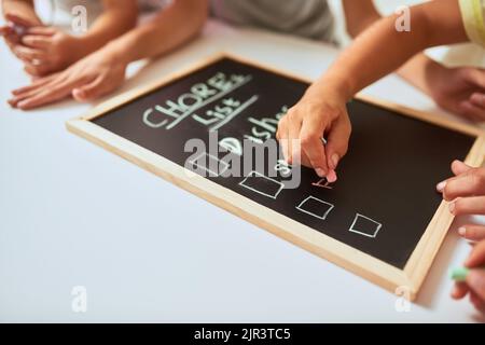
What does the wooden edge @ (247,209) measure across? Report lengths in centimeters. Digits only.
Answer: 1.9
What's the depth of the wooden edge @ (247,209) in this frame? Report lengths in centimeters. Digits only.
Answer: 69.7
